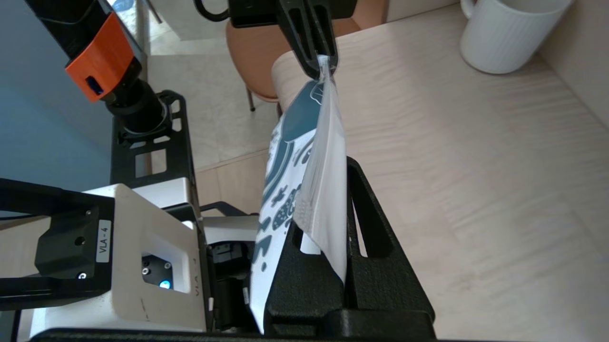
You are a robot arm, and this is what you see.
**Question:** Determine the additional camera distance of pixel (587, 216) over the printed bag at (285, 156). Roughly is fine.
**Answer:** Around 16 cm.

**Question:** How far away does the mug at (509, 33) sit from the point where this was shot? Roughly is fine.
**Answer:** Around 37 cm.

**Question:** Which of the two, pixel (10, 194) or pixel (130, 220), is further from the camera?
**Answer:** Pixel (130, 220).

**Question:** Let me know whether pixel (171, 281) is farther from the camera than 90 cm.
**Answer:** Nope.

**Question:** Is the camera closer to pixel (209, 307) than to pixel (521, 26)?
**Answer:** Nope.

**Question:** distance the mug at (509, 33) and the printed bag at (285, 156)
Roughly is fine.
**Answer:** Around 38 cm.

